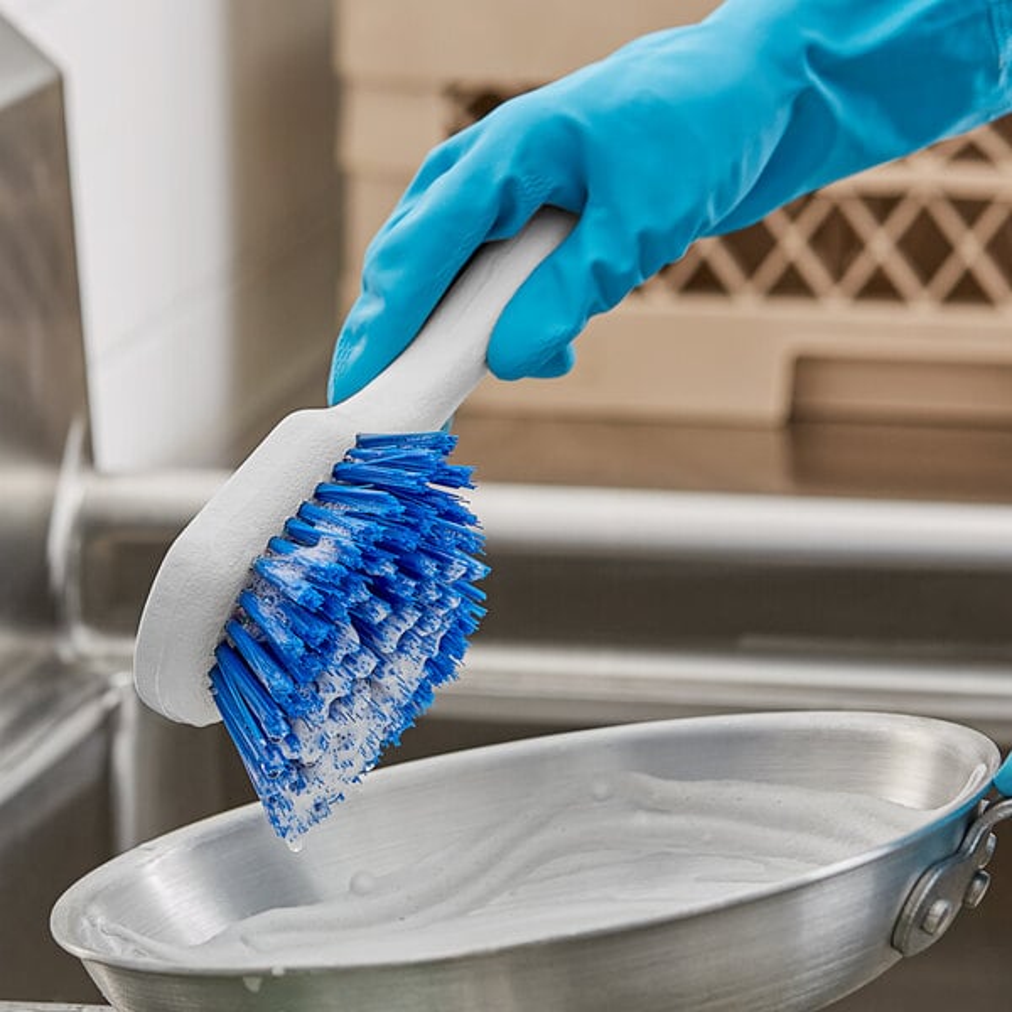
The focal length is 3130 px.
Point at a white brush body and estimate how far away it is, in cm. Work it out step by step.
Location: (311, 462)
Endpoints: (134, 670), (554, 215)
Size in pixels = sqrt((554 - 134)^2 + (670 - 215)^2) = 619 px
Physical size: about 18.0 cm
Depth = focal length * physical size / size in pixels = 3130 * 18.0 / 619 = 91.0 cm
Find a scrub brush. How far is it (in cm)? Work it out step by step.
Location: (338, 564)
Endpoints: (242, 756), (545, 209)
Size in pixels = sqrt((545 - 242)^2 + (756 - 209)^2) = 625 px
Physical size: about 18.3 cm
Depth = focal length * physical size / size in pixels = 3130 * 18.3 / 625 = 91.6 cm
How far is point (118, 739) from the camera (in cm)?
131.6
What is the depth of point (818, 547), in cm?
133.8
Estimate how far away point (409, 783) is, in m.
1.020
